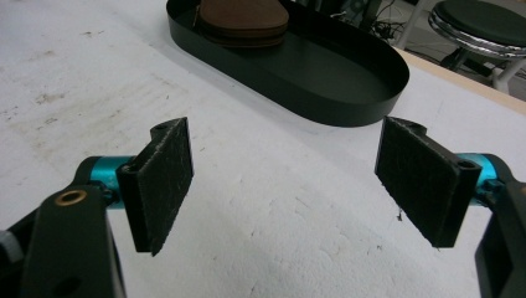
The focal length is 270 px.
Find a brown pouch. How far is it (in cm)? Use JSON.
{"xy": [240, 22], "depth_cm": 31.1}
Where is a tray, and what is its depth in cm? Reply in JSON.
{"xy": [333, 73], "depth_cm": 31.3}
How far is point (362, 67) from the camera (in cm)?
32.7
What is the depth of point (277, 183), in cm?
20.6
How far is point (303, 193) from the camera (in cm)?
20.3
